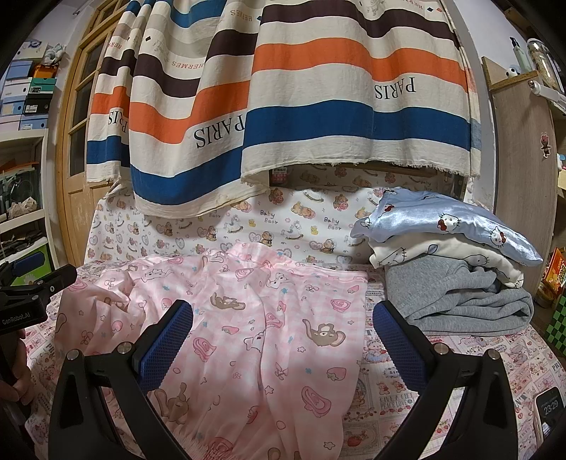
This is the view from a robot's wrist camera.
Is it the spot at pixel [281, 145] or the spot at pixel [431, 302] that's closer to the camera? The spot at pixel [431, 302].
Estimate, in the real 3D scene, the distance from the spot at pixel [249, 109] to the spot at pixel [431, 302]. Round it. About 39 centimeters.
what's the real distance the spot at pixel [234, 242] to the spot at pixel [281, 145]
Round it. About 24 centimeters.
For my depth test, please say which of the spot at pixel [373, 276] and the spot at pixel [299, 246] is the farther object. The spot at pixel [299, 246].
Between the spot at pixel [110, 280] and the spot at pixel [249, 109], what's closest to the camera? The spot at pixel [110, 280].
